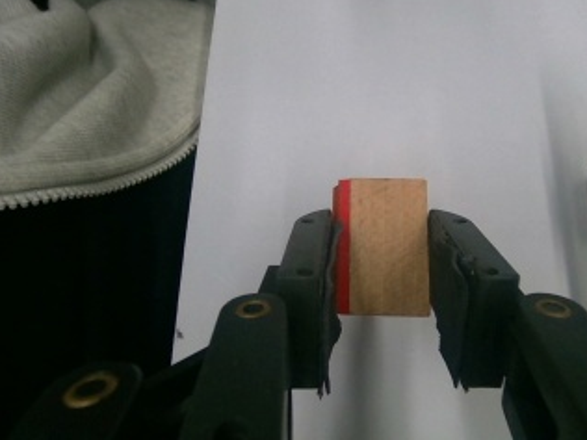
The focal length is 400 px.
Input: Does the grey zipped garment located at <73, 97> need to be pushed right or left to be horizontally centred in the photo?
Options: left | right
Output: right
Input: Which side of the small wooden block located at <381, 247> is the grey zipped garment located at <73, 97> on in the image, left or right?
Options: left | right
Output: left
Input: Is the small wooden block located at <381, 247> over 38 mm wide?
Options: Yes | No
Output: No
